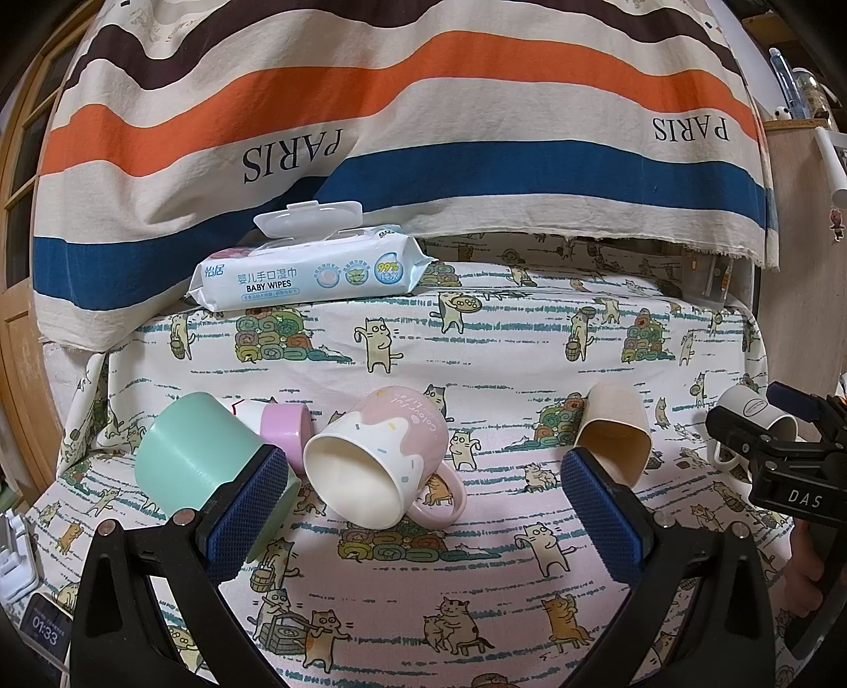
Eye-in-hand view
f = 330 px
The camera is 18.8 centimeters above the table.
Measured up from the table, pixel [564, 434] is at 0.0 centimeters.
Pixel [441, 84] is 37.6 centimeters above the table.
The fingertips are 11.6 centimeters off the table.
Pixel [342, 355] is 10.1 centimeters above the table.
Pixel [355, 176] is 27.5 centimeters above the table.
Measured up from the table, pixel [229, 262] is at 19.1 centimeters.
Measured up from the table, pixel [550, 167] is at 29.4 centimeters.
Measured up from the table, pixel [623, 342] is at 10.7 centimeters.
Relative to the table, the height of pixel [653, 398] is 3.1 centimeters.
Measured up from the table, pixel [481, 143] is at 31.5 centimeters.
